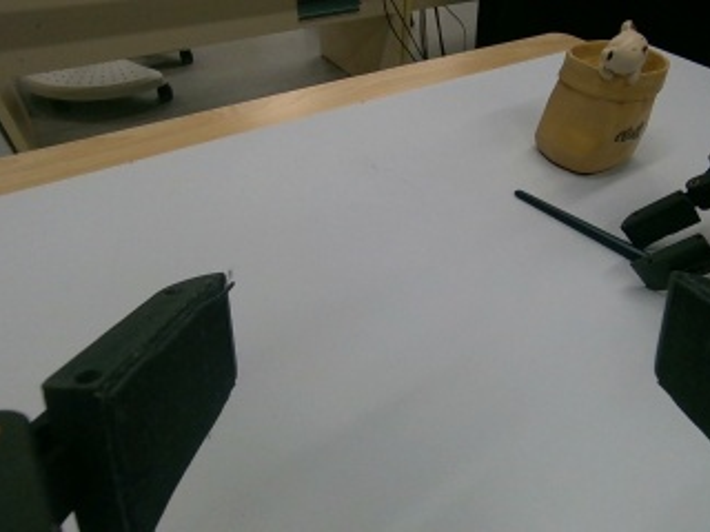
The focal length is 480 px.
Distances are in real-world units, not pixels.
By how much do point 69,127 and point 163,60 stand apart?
572 millimetres

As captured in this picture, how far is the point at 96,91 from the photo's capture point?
1646 mm

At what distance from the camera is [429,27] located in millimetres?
1809

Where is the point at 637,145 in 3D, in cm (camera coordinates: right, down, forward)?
(22.1, -9.5, 35.8)

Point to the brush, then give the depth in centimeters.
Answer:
(580,224), 30.5 centimeters

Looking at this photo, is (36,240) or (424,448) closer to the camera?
(424,448)

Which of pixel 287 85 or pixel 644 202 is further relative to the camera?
pixel 287 85

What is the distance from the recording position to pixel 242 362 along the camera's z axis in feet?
0.784

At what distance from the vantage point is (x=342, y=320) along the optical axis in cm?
25.7

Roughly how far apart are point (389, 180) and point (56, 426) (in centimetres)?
30.5

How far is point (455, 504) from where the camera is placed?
187 mm

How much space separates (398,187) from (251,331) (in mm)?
154

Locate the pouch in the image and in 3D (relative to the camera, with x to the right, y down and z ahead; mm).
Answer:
(600,109), at (171, -109, 321)

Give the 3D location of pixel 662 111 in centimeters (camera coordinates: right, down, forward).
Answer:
(29.2, -14.7, 43.2)

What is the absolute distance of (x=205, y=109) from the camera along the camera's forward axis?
173.7 cm

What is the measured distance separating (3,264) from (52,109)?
1.769 metres

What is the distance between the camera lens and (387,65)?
67.82 inches

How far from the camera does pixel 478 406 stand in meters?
0.217

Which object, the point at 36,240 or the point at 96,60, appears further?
the point at 96,60
